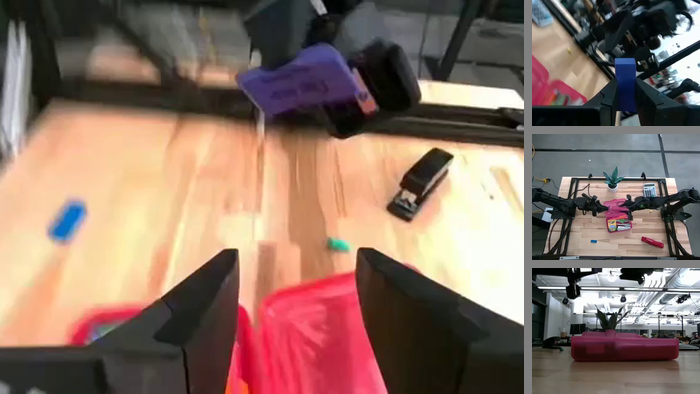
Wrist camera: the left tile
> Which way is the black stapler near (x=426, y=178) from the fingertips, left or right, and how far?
16.9 centimeters to the right
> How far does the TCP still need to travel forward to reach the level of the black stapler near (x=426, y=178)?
32.2 centimeters
